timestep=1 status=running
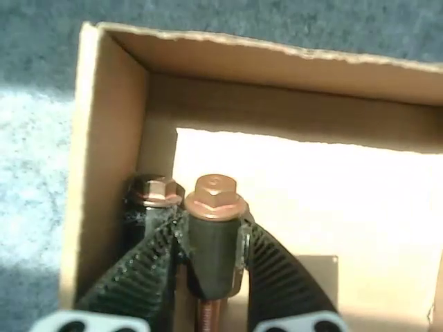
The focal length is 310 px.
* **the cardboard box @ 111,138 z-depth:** 9.6 centimetres.
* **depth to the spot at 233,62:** 9.9 centimetres.
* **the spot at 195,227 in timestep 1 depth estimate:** 10.7 centimetres.
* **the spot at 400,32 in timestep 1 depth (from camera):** 13.5 centimetres.
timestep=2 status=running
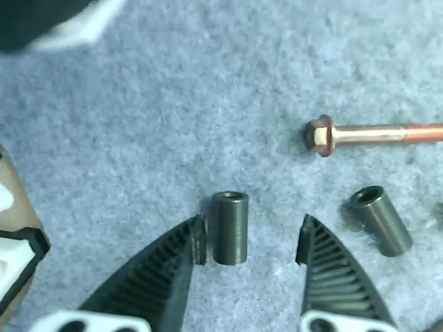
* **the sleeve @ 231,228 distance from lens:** 15.0 centimetres.
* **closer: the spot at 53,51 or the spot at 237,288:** The spot at 53,51.
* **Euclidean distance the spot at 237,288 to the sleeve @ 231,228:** 4.2 centimetres.
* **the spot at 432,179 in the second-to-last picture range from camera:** 13.8 centimetres.
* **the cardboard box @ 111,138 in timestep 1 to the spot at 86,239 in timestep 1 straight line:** 3.0 centimetres.
